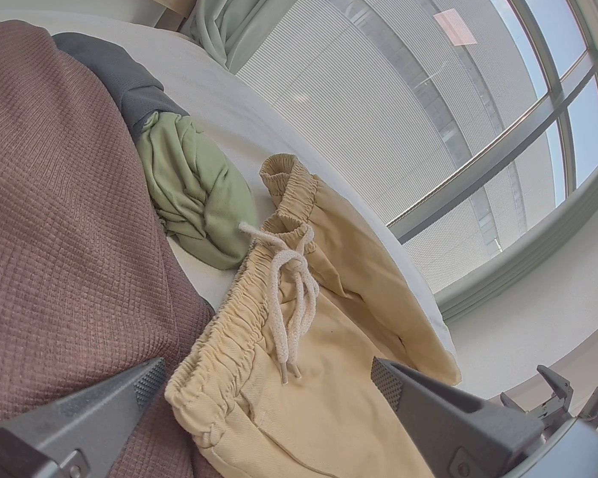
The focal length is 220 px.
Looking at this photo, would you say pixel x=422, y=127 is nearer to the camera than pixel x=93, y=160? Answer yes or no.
no
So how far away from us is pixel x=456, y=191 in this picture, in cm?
121.9
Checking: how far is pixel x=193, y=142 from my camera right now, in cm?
13.9
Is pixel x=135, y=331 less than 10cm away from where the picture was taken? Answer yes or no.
yes
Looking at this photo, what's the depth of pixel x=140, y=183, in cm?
9.2
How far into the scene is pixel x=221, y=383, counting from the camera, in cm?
7.7
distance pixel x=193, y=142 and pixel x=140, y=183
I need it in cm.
6.1
